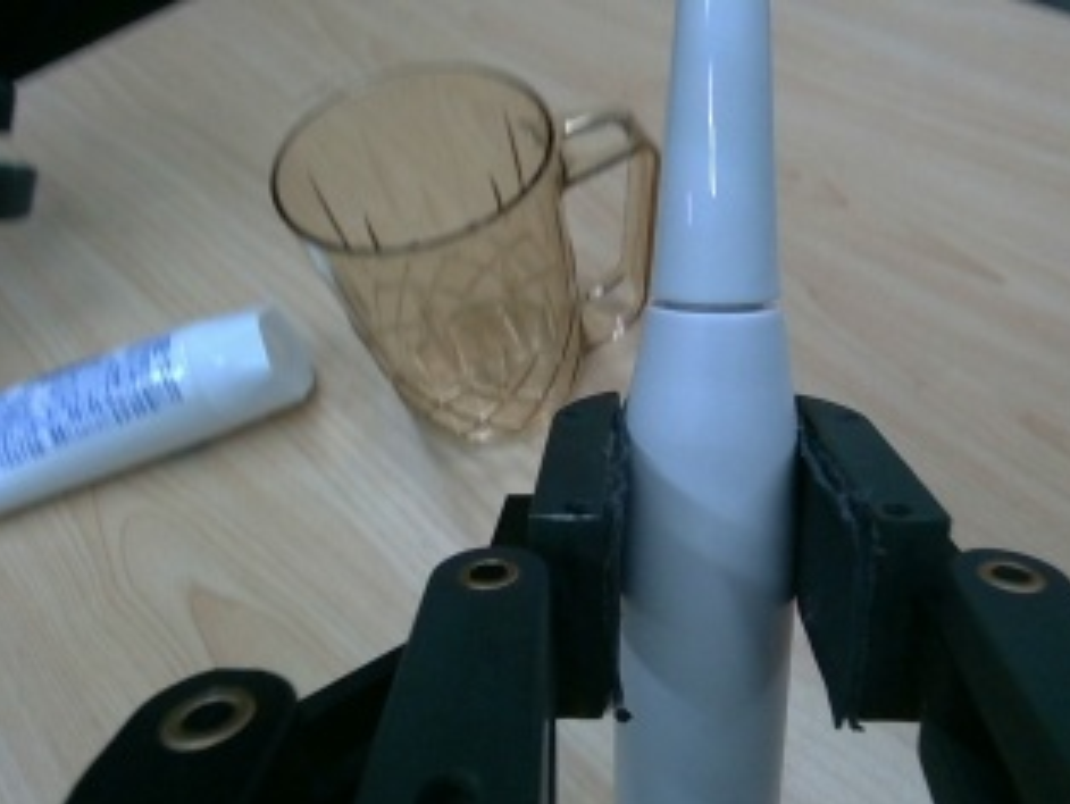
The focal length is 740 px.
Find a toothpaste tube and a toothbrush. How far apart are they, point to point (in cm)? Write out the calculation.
Toothpaste tube: at (80, 424), depth ≈ 24.6 cm
Toothbrush: at (703, 424), depth ≈ 8.8 cm
Gap in the image plane ≈ 19.5 cm
Depth gap = 24.6 - 8.8 = 15.8 cm
Straight-line distance = √(gap in the image plane² + depth gap²) = √(19.5² + 15.8²) = 25.1 cm
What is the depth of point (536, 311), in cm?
21.7
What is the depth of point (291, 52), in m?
0.407
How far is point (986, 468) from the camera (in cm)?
24.3
